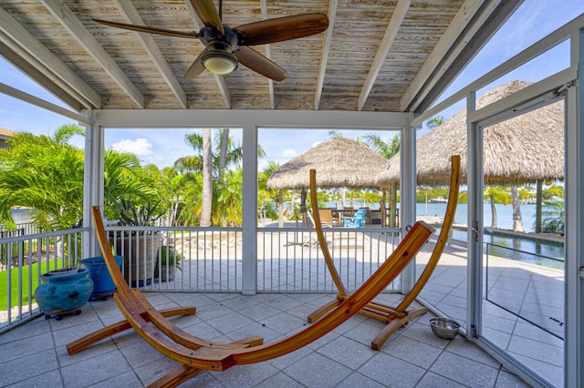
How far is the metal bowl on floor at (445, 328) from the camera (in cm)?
274.7
